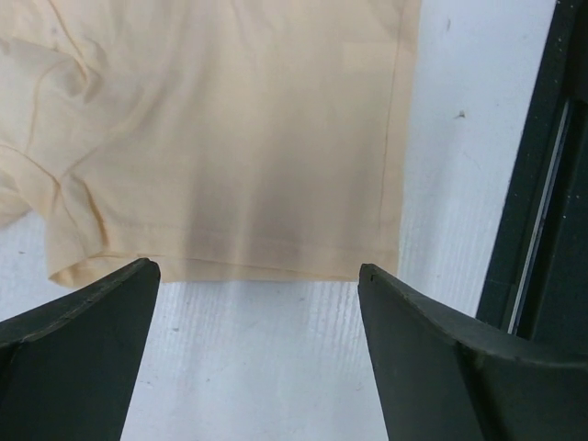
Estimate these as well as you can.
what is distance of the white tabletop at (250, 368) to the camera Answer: Around 0.234 metres.
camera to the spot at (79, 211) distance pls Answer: Around 0.219 metres.
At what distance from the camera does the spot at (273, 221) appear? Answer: Around 0.228 metres.
